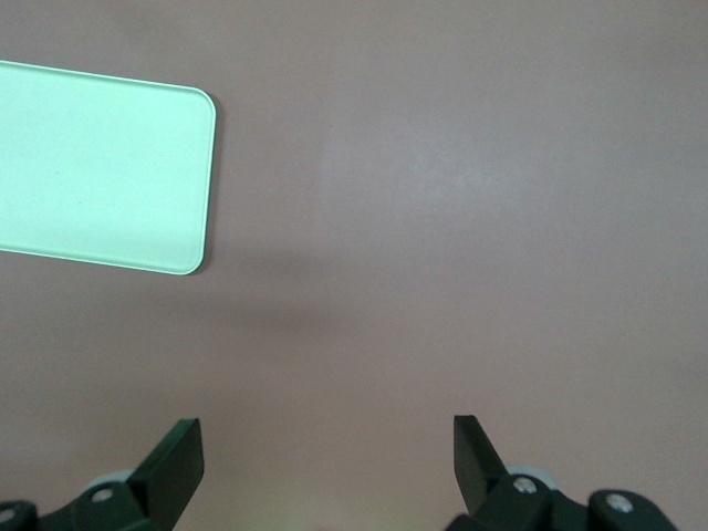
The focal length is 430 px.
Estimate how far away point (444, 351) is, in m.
0.65
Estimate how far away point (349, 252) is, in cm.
62.8
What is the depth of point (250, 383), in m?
0.66
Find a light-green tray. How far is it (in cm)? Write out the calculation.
Position in the image: (106, 155)
Edges: (87, 261), (112, 77)
Size in the image = sqrt((112 - 87)^2 + (261 - 77)^2) = 186 px
Real size: about 26.8 cm
Distance from the camera = focal length * real size / size in the image = 430 * 26.8 / 186 = 62.0 cm
